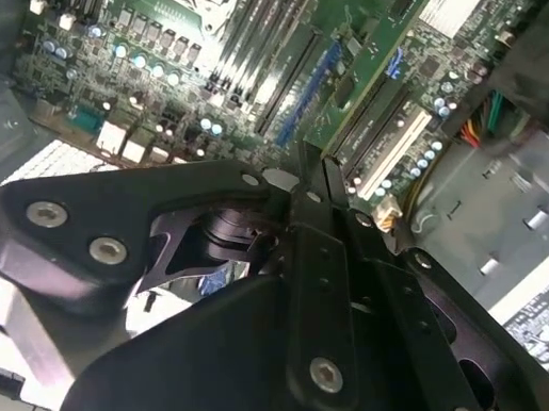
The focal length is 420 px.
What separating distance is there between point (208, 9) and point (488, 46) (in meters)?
0.202

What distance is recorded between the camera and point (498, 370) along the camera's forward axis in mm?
98

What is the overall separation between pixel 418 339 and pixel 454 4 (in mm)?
267

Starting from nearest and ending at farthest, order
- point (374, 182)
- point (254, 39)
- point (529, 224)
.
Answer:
1. point (529, 224)
2. point (254, 39)
3. point (374, 182)

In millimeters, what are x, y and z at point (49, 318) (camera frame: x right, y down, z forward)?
(-37, 19, 70)

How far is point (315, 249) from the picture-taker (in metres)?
0.097

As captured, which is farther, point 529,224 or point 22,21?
point 22,21

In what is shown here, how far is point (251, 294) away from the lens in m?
0.085

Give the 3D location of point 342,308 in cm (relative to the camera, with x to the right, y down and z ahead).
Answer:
(1.3, 2.0, 8.2)

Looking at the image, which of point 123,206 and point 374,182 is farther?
point 374,182

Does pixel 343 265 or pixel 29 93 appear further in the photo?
pixel 29 93

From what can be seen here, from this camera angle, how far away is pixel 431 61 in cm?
30.3

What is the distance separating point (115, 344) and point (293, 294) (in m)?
0.032

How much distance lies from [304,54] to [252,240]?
0.218 m

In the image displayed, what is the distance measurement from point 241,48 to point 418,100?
0.140 metres

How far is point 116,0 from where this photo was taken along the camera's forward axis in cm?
29.0

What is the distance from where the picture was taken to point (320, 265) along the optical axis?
92 mm

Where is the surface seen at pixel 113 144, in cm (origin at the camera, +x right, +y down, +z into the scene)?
(-12.1, -4.6, 31.8)

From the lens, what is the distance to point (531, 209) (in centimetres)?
23.8

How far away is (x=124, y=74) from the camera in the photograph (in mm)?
318

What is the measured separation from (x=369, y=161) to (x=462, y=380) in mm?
283

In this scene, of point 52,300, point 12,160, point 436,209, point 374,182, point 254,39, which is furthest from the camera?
point 374,182

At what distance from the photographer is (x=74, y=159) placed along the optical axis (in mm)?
302
